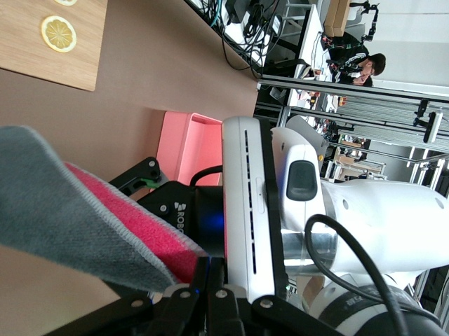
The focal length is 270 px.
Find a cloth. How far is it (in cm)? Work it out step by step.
Position in the image: (63, 216)
Opposite edges: (55, 261), (108, 185)
Size in the image = √((108 - 55)² + (261 - 185)²) = 93 px
True size ≈ 5.2 cm
Depth = focal length · true size / size in the image = 270 · 5.2 / 93 = 15.1 cm
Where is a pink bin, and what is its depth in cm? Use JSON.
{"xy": [192, 145], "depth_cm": 98.0}
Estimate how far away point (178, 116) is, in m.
0.803
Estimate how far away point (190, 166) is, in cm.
100.0
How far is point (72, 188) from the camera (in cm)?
16.2
